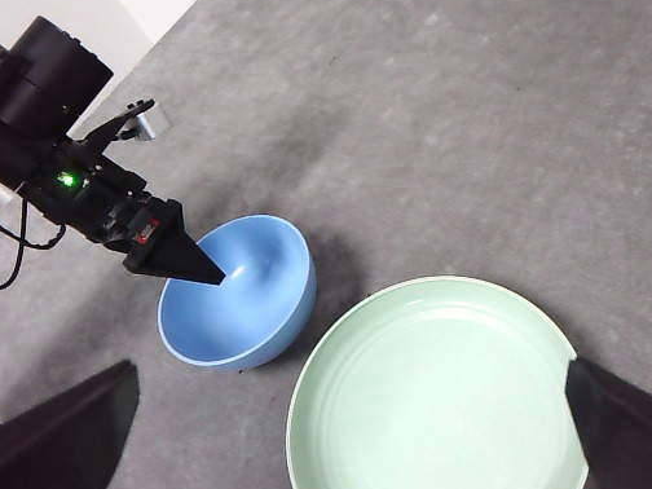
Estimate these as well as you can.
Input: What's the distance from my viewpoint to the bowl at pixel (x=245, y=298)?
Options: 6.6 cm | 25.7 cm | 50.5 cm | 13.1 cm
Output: 50.5 cm
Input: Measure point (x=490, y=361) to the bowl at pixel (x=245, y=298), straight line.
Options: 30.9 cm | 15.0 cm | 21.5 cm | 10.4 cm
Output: 21.5 cm
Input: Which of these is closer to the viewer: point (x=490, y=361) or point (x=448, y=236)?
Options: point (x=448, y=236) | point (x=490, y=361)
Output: point (x=490, y=361)
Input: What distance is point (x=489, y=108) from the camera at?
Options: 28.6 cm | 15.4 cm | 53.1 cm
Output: 53.1 cm
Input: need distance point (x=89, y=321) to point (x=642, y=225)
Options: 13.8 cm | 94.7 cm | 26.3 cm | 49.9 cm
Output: 49.9 cm
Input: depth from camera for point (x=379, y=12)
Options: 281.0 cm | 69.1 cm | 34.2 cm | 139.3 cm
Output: 69.1 cm
